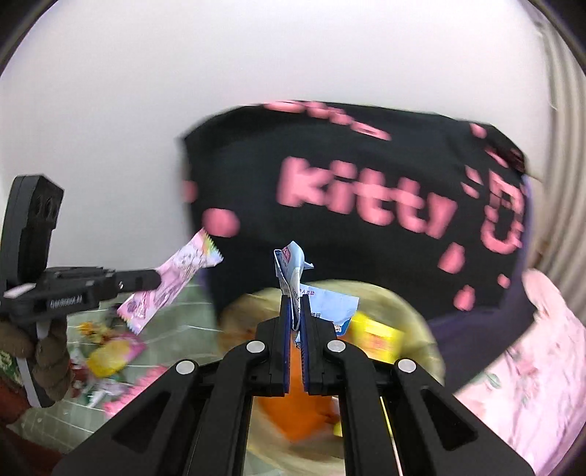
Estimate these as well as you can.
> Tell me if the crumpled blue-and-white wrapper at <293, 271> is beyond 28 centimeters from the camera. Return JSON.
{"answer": false}
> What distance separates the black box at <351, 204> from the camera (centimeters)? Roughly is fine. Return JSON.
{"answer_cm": 28}
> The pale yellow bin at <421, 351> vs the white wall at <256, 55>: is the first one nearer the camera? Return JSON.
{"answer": true}
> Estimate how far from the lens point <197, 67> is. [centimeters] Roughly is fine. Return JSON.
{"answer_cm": 24}
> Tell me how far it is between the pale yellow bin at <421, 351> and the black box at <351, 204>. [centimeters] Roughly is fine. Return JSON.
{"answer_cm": 19}
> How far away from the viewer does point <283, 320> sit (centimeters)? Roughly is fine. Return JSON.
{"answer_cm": 10}
